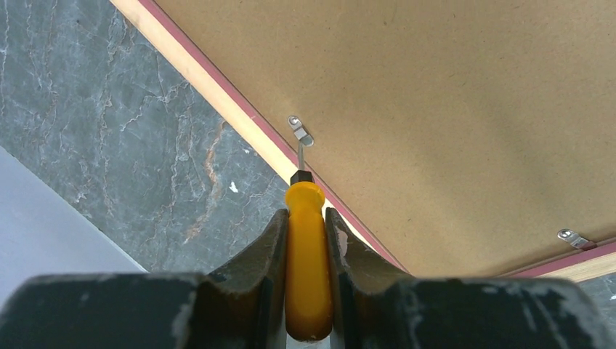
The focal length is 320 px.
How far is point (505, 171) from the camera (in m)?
0.18
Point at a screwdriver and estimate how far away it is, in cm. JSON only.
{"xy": [304, 207], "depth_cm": 12.4}
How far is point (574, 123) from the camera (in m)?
0.16
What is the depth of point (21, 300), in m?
0.03
